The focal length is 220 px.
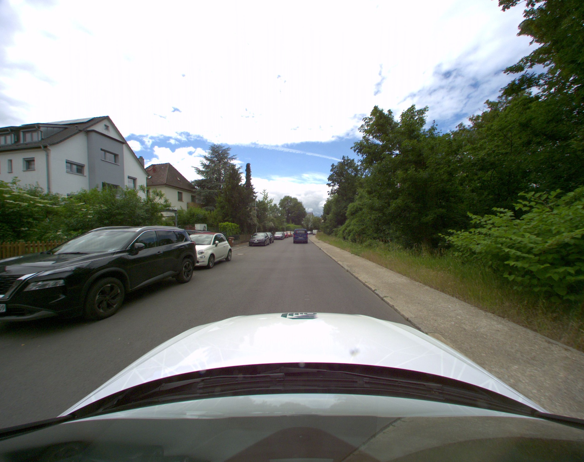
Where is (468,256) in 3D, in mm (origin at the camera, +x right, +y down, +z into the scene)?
(4086, 617, 5165)

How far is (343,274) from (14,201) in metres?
10.8

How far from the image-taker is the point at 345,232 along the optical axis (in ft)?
85.7

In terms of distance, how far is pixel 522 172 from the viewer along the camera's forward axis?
12.1 metres

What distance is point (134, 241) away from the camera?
21.5ft

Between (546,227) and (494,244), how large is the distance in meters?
0.75

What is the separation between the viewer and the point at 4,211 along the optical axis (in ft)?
21.4

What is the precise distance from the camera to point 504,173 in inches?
473

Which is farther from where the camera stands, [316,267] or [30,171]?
[30,171]

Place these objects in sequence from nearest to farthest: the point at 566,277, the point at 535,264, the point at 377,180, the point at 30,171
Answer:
the point at 566,277, the point at 535,264, the point at 377,180, the point at 30,171

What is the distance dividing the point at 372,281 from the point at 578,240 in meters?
3.95

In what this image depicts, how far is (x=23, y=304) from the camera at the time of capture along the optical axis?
325cm

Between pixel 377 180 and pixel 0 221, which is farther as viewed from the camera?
pixel 377 180

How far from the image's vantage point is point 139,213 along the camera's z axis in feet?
28.9

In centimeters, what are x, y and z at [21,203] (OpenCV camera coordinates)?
(-860, -82, 684)

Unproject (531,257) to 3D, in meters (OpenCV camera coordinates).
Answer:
(3.67, 0.43, 3.40)

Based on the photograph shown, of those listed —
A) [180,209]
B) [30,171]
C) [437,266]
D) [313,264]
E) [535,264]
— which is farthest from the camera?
[180,209]

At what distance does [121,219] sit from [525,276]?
38.1 ft

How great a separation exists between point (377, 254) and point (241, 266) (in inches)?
238

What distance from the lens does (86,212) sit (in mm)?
7502

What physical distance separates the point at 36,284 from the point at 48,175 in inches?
831

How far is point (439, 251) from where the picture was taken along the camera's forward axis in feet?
21.8
